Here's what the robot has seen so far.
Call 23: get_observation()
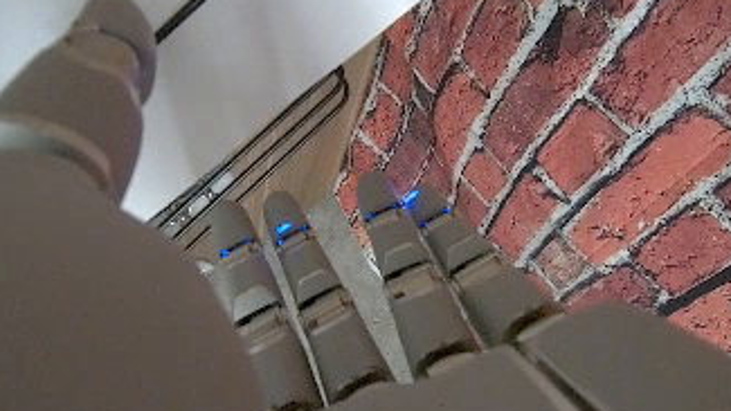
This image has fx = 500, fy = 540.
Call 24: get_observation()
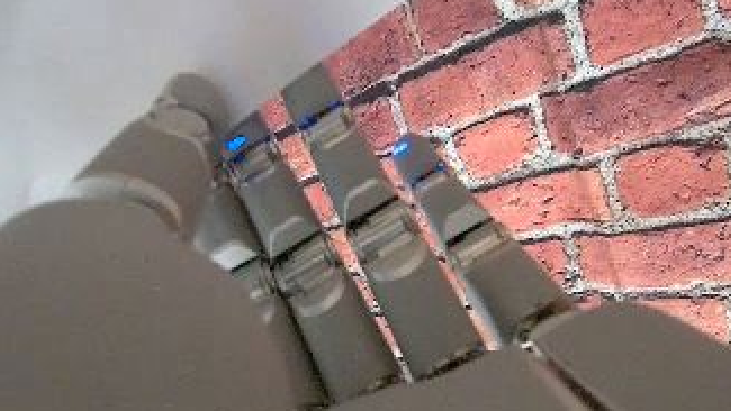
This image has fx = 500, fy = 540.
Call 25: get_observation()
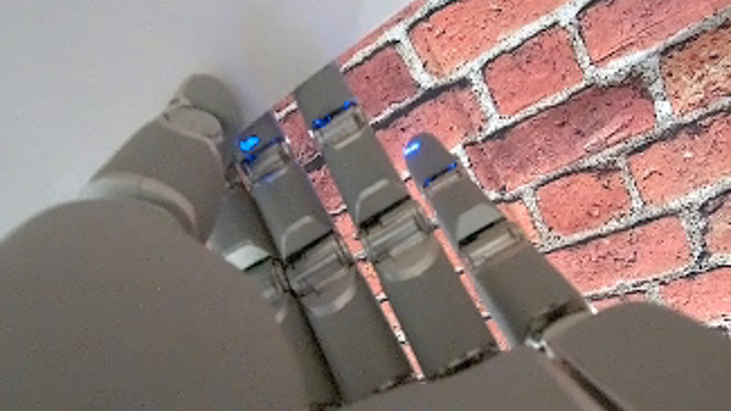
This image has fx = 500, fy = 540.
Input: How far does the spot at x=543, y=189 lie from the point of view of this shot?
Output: Roughly 0.555 m.
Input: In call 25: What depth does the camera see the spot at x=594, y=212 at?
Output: Its depth is about 0.540 m.
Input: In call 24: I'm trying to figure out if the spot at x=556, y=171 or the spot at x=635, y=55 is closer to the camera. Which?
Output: The spot at x=635, y=55.
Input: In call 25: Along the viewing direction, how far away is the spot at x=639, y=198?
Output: Roughly 0.516 m from the viewpoint.
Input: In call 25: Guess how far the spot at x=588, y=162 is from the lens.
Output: Roughly 0.528 m from the viewpoint.
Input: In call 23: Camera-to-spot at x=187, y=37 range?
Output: Approximately 0.184 m.
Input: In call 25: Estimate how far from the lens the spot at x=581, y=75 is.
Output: Estimated at 0.507 m.
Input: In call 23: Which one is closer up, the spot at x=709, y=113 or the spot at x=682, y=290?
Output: I'd say the spot at x=709, y=113.
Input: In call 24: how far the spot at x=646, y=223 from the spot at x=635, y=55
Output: They're about 0.141 m apart.
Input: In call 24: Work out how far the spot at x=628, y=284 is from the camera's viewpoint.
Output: Roughly 0.517 m from the viewpoint.
